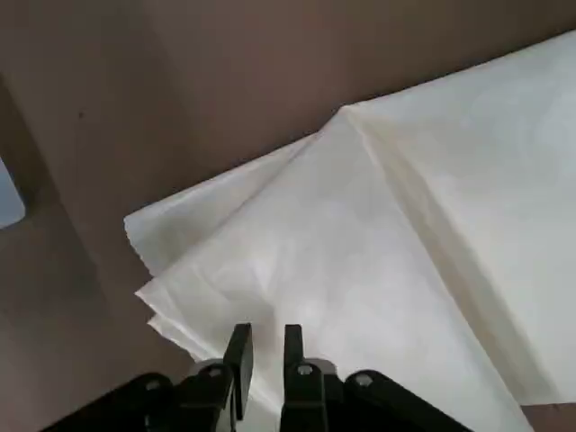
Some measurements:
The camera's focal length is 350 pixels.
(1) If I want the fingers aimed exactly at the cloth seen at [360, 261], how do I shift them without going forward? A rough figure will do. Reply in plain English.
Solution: Shift 0.06 m to the right and 0.01 m up.
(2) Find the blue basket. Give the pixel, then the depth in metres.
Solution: I can't find the blue basket in this picture.
